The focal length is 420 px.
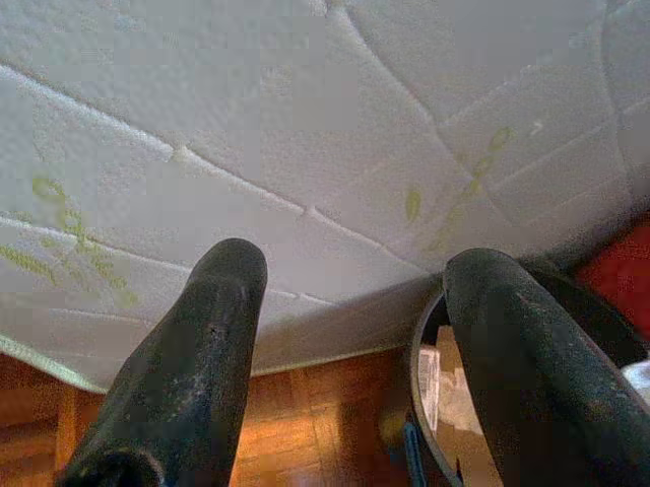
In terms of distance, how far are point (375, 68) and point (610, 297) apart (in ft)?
1.44

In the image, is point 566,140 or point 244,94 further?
point 566,140

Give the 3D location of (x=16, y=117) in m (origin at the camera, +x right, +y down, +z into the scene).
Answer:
(-0.141, -0.057, 0.188)

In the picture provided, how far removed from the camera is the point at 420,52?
8.13 inches

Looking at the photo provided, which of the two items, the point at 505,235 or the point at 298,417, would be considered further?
the point at 298,417

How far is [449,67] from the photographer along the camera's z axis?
0.22 m

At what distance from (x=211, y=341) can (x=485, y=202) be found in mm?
334

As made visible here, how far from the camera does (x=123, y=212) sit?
260 millimetres

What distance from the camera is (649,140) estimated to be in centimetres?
33.1

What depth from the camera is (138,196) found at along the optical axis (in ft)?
0.82

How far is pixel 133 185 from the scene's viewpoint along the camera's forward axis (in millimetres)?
240

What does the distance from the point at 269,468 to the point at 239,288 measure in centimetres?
62.0

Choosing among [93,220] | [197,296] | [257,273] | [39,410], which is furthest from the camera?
[39,410]

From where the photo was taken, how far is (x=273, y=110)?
21.6 centimetres

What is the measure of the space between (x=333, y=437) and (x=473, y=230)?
41.3 centimetres

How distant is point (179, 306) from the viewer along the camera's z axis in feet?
0.24

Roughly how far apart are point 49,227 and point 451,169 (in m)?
0.27

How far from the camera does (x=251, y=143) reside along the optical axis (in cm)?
23.3

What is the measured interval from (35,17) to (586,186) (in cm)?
41.3

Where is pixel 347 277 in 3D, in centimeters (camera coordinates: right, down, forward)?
(2.2, 3.6, 42.0)

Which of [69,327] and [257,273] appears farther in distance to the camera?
[69,327]

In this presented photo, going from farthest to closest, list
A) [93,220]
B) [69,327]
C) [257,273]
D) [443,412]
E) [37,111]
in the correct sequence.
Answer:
[443,412], [69,327], [93,220], [37,111], [257,273]

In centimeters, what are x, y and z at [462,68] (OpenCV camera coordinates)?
(7.4, -9.4, 22.1)
